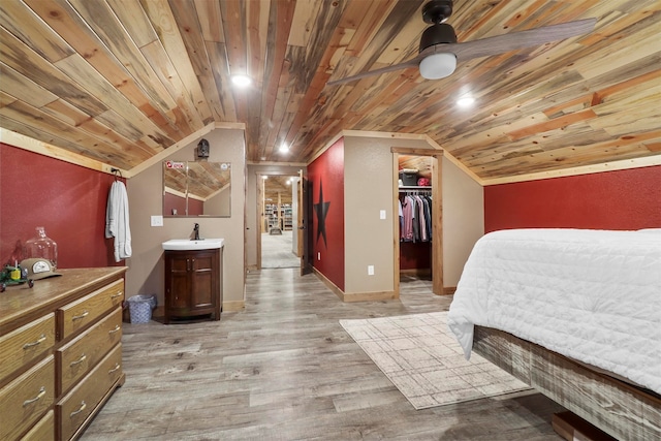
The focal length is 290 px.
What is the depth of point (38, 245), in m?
1.990
